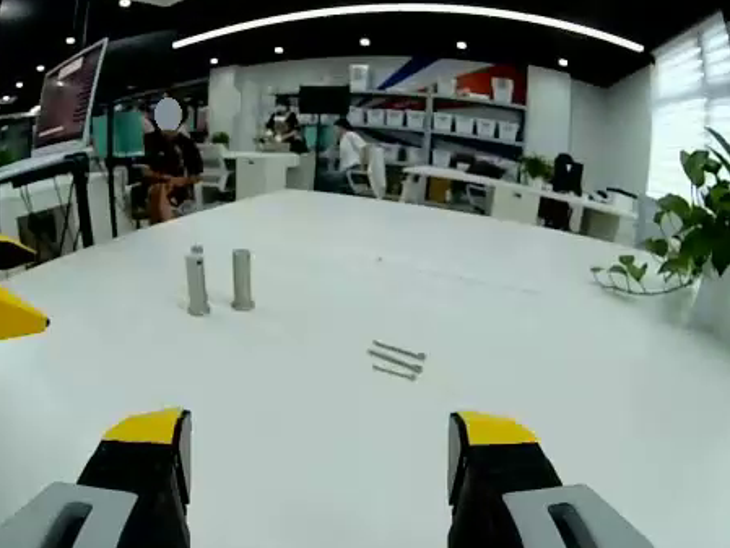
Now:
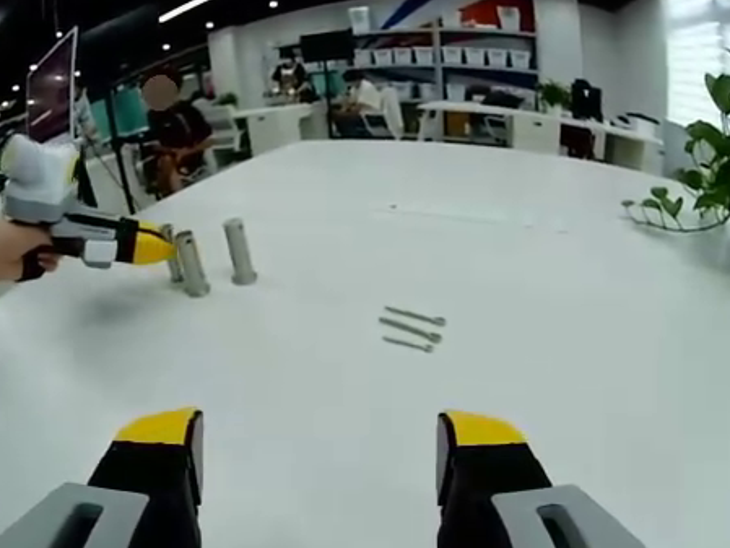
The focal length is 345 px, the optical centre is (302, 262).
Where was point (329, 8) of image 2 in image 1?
[330, 62]
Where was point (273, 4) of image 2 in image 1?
[279, 50]
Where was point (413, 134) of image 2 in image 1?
[395, 195]
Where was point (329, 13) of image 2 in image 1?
[329, 67]
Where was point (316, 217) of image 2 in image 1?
[307, 259]
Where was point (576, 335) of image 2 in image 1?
[542, 375]
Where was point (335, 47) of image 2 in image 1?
[331, 102]
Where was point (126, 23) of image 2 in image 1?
[142, 43]
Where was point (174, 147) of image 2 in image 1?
[170, 175]
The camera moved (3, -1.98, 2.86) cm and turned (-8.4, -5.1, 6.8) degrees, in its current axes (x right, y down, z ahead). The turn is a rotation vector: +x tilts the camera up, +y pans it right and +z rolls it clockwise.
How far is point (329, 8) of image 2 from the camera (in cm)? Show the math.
In image 1: (330, 62)
Lens distortion: too large to triangulate
Estimated depth: about 466.3 cm
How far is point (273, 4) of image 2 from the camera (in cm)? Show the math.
In image 1: (279, 50)
Lens distortion: too large to triangulate
Estimated depth: about 478.2 cm
